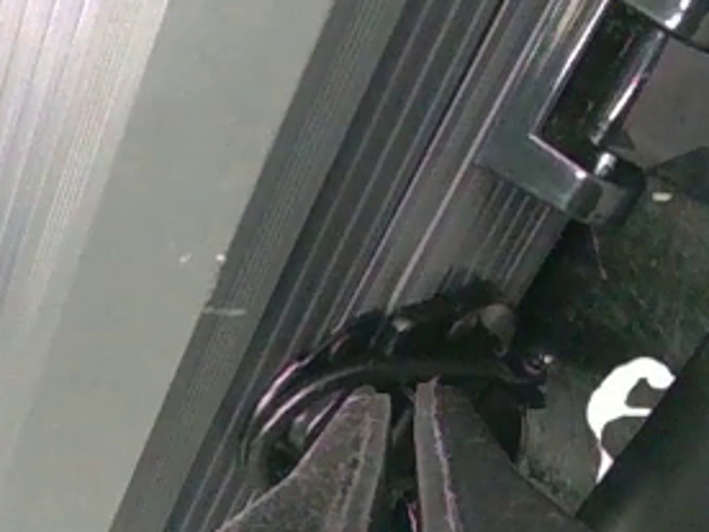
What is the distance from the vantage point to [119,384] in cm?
13.5

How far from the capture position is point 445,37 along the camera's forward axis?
0.126 metres

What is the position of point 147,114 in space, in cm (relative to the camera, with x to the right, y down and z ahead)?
(-2.1, -1.6, 11.7)

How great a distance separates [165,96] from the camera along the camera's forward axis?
0.116 metres

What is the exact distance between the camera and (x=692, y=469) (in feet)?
0.536

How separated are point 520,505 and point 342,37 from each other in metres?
0.049

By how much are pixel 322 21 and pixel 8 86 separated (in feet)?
0.146

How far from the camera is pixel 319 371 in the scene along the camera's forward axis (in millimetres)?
154

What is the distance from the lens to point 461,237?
0.528 ft

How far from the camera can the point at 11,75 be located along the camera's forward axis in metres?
0.132

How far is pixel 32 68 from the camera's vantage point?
0.129 m

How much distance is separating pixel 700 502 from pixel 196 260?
88 millimetres

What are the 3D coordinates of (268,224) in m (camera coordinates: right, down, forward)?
(-0.009, -0.005, 0.125)

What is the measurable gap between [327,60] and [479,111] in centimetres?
3.3

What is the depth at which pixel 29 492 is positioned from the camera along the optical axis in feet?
0.481

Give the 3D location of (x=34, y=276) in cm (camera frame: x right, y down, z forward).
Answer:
(-3.8, 0.1, 13.6)

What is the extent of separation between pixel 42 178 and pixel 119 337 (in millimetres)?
21
